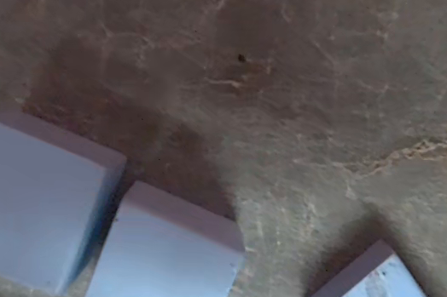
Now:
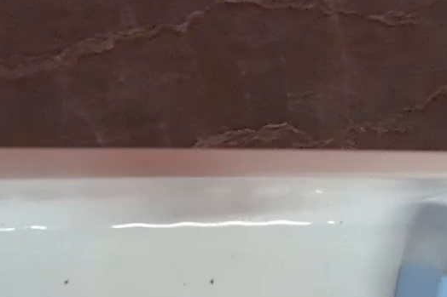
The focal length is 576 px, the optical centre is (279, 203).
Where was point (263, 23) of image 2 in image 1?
out of view
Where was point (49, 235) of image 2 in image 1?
out of view
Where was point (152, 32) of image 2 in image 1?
out of view
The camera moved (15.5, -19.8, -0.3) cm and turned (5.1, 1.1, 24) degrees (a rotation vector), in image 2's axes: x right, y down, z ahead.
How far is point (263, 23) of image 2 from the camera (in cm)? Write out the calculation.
In image 1: out of view, so can't triangulate
Depth by eye ≈ 18.8 cm
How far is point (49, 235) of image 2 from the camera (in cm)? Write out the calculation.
In image 1: out of view, so can't triangulate
Depth by eye ≈ 17.2 cm
